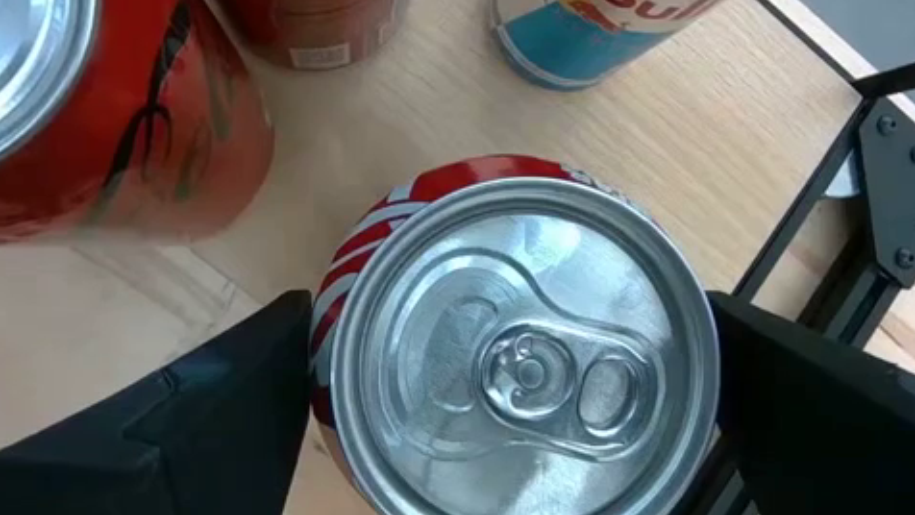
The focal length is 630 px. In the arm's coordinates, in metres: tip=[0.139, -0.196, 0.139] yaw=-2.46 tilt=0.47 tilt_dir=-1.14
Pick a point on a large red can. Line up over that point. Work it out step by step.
Large red can: at (58, 116)
Spot straight below the gripper: (523, 324)
Gap right in the image ≈ -0.066 m
Gap up in the image ≈ 0.029 m
Image right, in the arm's axes = (cos(yaw), sin(yaw)) = (cos(-2.46), sin(-2.46)) = (-0.777, -0.630)
Image up, in the arm's axes = (-sin(yaw), cos(yaw)) = (0.630, -0.777)
Move = gap right × image right + gap up × image up = -0.066 × (-0.777, -0.630) + 0.029 × (0.630, -0.777) = (0.070, 0.019) m
Target = tip + move = (0.139, -0.196) + (0.070, 0.019) = (0.209, -0.177) m
Distance to move = √(0.070² + 0.019²) = 0.073 m
Lined up already (within 0.02 m)? 0.073 ≥ 0.02, so no
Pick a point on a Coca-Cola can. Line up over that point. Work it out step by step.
Coca-Cola can: at (516, 344)
Spot straight below the gripper: (523, 324)
Gap right in the image ≈ -0.005 m
Gap up in the image ≈ -0.001 m
Image right, in the arm's axes = (cos(yaw), sin(yaw)) = (cos(-2.46), sin(-2.46)) = (-0.777, -0.630)
Image up, in the arm's axes = (-sin(yaw), cos(yaw)) = (0.630, -0.777)
Move = gap right × image right + gap up × image up = -0.005 × (-0.777, -0.630) + (-0.001) × (0.630, -0.777) = (0.003, 0.004) m
Target = tip + move = (0.139, -0.196) + (0.003, 0.004) = (0.142, -0.192) m
Distance to move = √(0.003² + 0.004²) = 0.005 m
Lined up already (within 0.02 m)? 0.005 < 0.02, so yes
